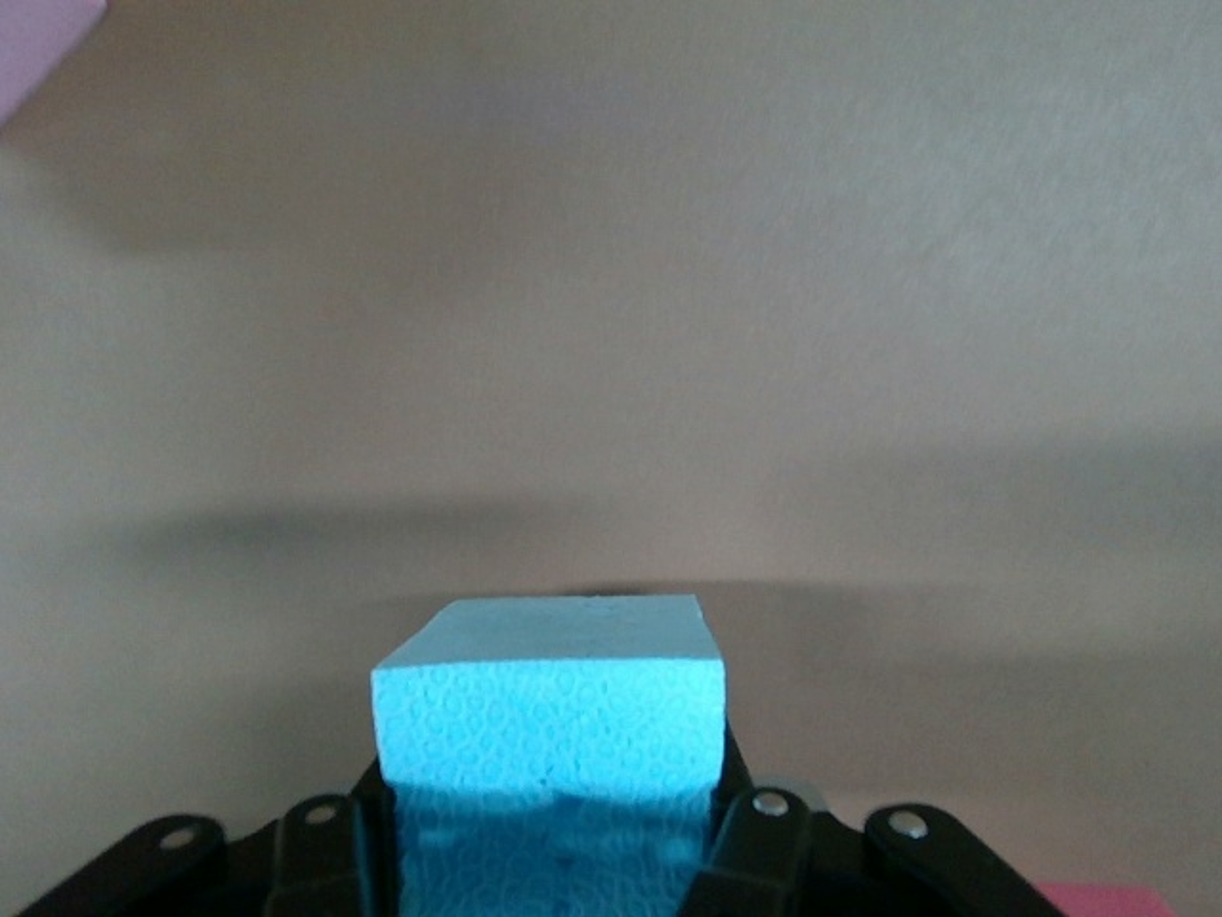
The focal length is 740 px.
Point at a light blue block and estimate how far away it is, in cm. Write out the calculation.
Position in the image: (548, 726)
Edge pixels: (380, 756), (720, 756)
Apparent size = 720 - 380 = 340 px
Real size ≈ 5.6 cm
Distance = focal length * real size / apparent size = 740 * 5.6 / 340 = 12.2 cm
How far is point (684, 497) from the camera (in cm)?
21.6
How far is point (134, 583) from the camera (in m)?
0.242
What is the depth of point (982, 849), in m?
0.101
